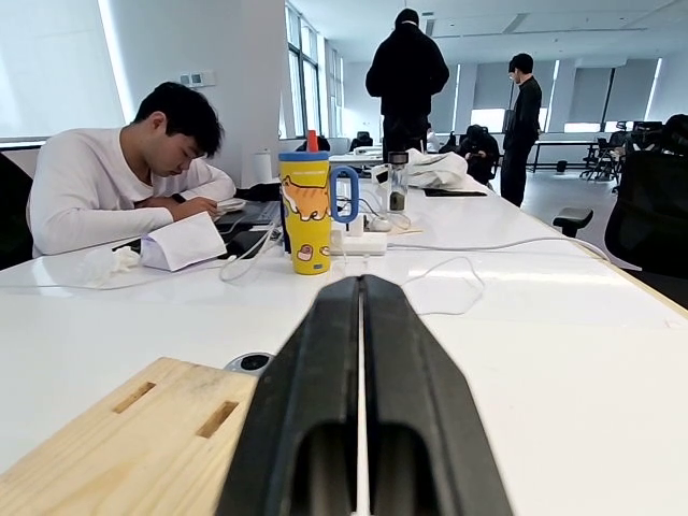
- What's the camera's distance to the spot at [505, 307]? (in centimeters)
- 46 centimeters
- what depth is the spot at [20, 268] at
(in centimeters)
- 65 centimeters
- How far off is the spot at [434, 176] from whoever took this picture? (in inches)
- 55 inches
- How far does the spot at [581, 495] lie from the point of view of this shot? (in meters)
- 0.21 meters
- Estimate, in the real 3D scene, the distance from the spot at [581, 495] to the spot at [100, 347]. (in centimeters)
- 49 centimeters
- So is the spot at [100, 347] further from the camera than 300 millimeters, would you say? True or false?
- True
